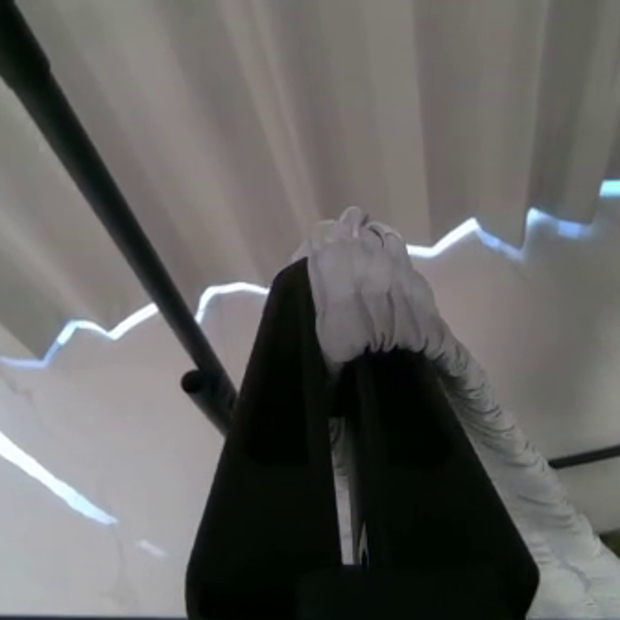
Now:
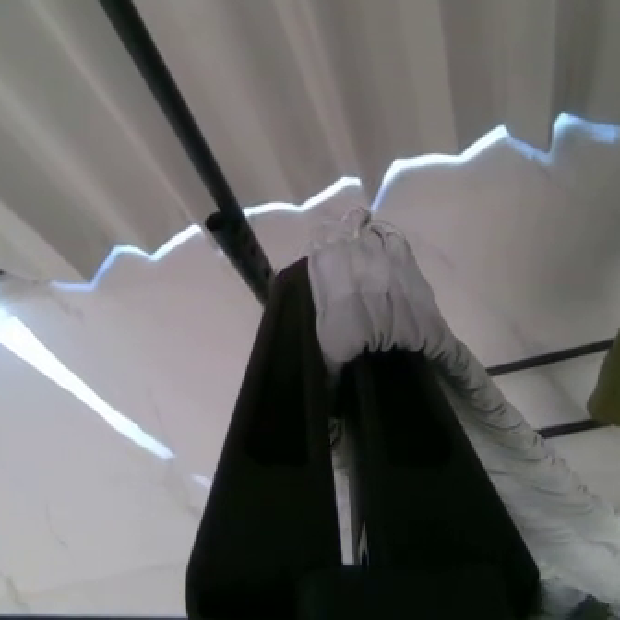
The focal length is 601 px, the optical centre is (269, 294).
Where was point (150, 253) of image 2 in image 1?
[108, 330]
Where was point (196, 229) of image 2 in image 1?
[155, 309]
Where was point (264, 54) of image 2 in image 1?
[238, 144]
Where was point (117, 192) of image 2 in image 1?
[75, 272]
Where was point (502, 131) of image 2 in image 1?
[473, 225]
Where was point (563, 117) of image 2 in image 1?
[533, 213]
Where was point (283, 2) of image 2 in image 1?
[260, 97]
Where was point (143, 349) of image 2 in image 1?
[95, 439]
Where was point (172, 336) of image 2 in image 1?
[128, 426]
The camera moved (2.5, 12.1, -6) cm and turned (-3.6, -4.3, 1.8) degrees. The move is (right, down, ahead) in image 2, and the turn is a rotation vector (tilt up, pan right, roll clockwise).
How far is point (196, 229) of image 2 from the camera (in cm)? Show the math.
Same point in image 1: (155, 309)
Lens distortion: small
Corrected for the turn = (155, 309) rotated by (3.6, 4.3, -1.8) degrees = (201, 274)
Disparity in y = 274 - 229 = 45 px
Pixels from centre = 274 - 294 = -20 px
Depth = (focal length * move down - pixels from centre * move ahead) / disparity = (601 * 12.1 - (-20) * (-6)) / 45 = (7272.1 - 120) / 45 = 7152.1 / 45 = 158.9 cm
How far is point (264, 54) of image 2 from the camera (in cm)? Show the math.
Same point in image 1: (238, 144)
Lens distortion: small
Corrected for the turn = (238, 144) rotated by (3.6, 4.3, -1.8) degrees = (278, 104)
Disparity in y = 104 - 54 = 50 px
Pixels from centre = 104 - 294 = -190 px
Depth = (focal length * move down - pixels from centre * move ahead) / disparity = (601 * 12.1 - (-190) * (-6)) / 50 = (7272.1 - 1140) / 50 = 6132.1 / 50 = 122.6 cm
